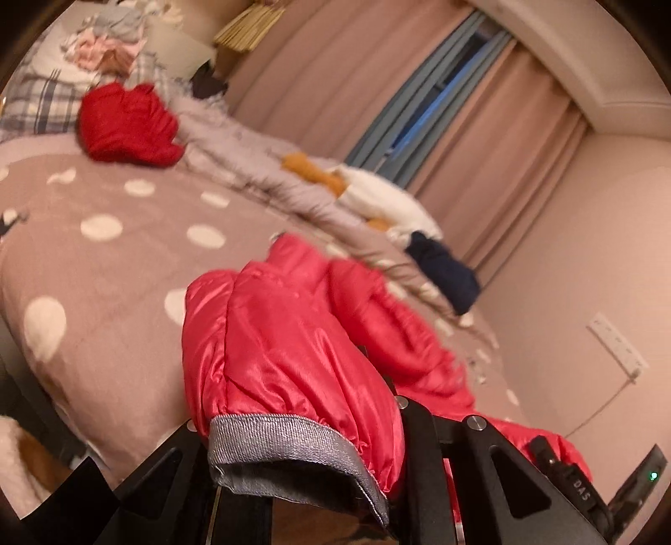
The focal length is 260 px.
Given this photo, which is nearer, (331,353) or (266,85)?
(331,353)

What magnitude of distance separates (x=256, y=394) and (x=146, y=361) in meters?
0.204

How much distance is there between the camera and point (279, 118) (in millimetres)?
1365

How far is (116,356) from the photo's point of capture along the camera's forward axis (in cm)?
16.4

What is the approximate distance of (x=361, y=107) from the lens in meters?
1.295

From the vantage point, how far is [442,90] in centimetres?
121.0

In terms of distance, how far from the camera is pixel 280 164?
3.222ft

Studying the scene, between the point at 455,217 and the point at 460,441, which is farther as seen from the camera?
the point at 455,217

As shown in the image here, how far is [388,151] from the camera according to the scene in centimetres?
142.0

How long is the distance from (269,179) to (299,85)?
106.5 cm

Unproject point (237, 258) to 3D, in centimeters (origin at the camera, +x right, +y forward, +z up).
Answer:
(-16.3, 41.0, 4.8)

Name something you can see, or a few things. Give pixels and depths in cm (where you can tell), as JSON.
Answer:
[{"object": "bed cover", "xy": [105, 273]}, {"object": "grey quilt", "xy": [235, 147], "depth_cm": 81.1}, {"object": "white garment", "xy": [378, 201], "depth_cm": 90.8}, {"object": "red puffer jacket", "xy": [294, 336], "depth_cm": 7.4}]

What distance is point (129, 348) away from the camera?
179mm

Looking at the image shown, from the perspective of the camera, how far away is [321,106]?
4.316ft

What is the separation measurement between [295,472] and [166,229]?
41.7 centimetres

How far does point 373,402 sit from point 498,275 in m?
1.906

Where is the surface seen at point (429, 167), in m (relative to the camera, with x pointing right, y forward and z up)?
(0.568, 1.371, 0.725)

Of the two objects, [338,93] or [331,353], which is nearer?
[331,353]
